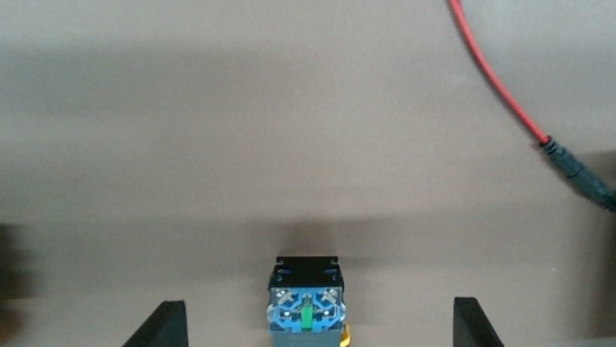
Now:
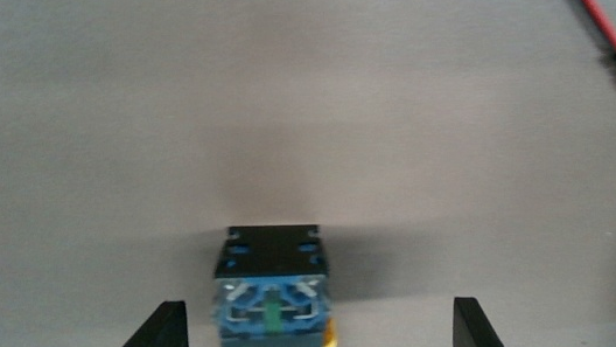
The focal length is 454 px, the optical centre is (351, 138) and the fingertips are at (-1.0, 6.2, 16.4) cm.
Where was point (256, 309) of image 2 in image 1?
[296, 311]
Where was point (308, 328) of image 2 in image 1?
[331, 326]
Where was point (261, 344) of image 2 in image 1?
[299, 336]
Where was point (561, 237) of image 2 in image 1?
[516, 271]
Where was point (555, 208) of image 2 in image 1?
[510, 248]
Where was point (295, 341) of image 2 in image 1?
[322, 335]
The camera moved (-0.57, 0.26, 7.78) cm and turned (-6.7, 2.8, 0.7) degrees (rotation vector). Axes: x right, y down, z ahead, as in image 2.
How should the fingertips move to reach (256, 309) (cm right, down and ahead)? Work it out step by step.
In image 1: (296, 311)
Lens distortion: small
With the camera's turn undone = (296, 311) rotated by (6.7, -2.8, -0.7) degrees = (277, 254)
Parallax in y = 254 - 309 = -55 px
Pixels from centre = 254 - 138 = 116 px
Depth = (focal length × move down - pixels from centre × move ahead) / parallax = (454 × 0.26 - 116 × 7.78) / (-55) = (118.04 - 902.48) / (-55) = -784.44 / (-55) = 14.3 cm
Right of the camera = (x - centre x) × depth / focal length = (256 - 351) × 14.3 / 454 = -3.0 cm
Down from the camera = (y - centre y) × depth / focal length = (309 - 138) × 14.3 / 454 = 5.4 cm
From the fingertips = (right, down, depth) - fingertips = (-3.0, 5.4, 14.3) - (-1.0, 6.2, 16.4) = (-2.0, -0.8, -2.1) cm
If I closed now, would that point be between the fingertips? maybe
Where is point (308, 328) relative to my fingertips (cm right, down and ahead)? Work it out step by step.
In image 1: (331, 326)
Lens distortion: small
With the camera's turn undone = (331, 326) rotated by (6.7, -2.8, -0.7) degrees = (312, 267)
Parallax in y = 267 - 328 = -61 px
Pixels from centre = 267 - 138 = 129 px
Depth = (focal length × move down - pixels from centre × move ahead) / parallax = (454 × 0.26 - 129 × 7.78) / (-61) = (118.04 - 1003.62) / (-61) = -885.58 / (-61) = 14.5 cm
Right of the camera = (x - centre x) × depth / focal length = (308 - 351) × 14.5 / 454 = -1.4 cm
Down from the camera = (y - centre y) × depth / focal length = (328 - 138) × 14.5 / 454 = 6.1 cm
From the fingertips = (right, down, depth) - fingertips = (-1.4, 6.1, 14.5) - (-1.0, 6.2, 16.4) = (-0.4, -0.1, -1.9) cm
If I closed now, would that point be between the fingertips? yes
